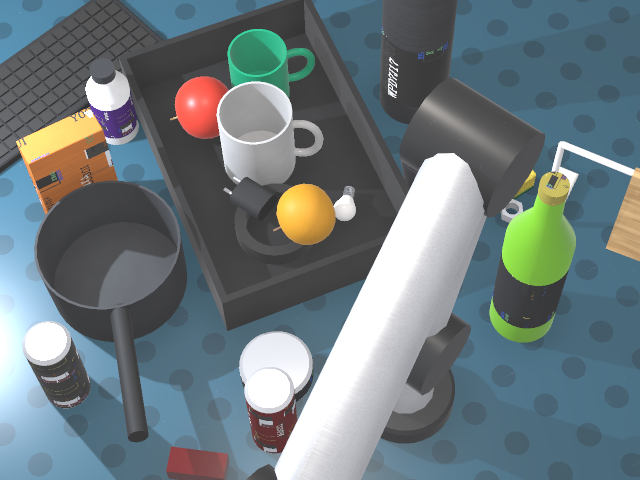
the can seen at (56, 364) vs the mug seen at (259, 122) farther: mug
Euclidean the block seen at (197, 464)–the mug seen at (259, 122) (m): 0.46
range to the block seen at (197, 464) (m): 1.50
